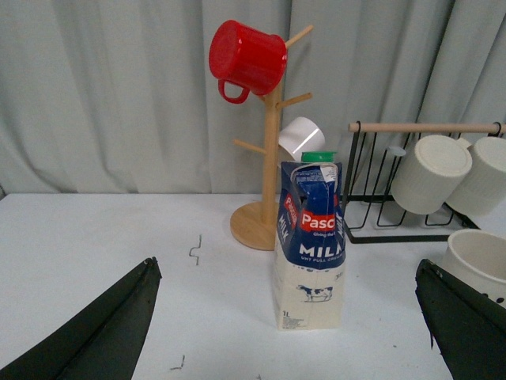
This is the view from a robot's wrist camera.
Is the small white mug located at (301, 136) within a radius of 23 cm around the gripper fingertips?
=> No.
Please tell me the depth of the wooden mug tree as seen from the camera. Roughly is fine.
=> The camera is 53 cm from the wooden mug tree.
Do you know how far the fingertips are from the cup located at (432, 168)? Roughly is fine.
=> Roughly 39 cm.
Looking at the gripper, is the red mug located at (247, 57) off to its left or its right?
=> Looks like left.
